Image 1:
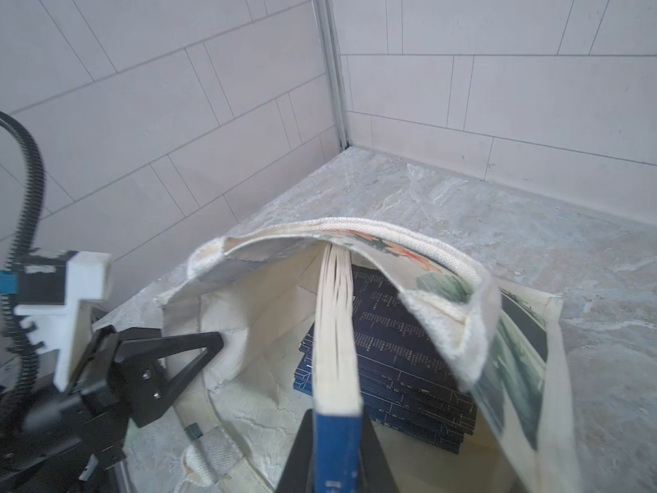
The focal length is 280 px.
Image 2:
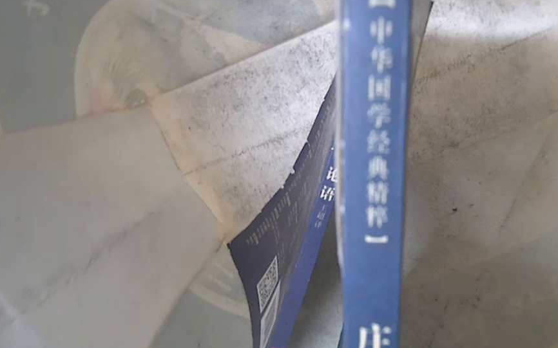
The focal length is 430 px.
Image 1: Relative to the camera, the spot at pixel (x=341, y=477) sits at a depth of 2.5 inches.
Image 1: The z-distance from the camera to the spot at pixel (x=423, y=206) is 21.1 inches.
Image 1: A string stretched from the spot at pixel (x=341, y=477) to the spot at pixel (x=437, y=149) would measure 25.6 inches.
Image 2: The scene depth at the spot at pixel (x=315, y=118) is 10.0 inches.
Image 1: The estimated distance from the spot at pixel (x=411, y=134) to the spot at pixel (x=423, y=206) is 7.9 inches.
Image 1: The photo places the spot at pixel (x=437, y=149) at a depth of 24.1 inches.
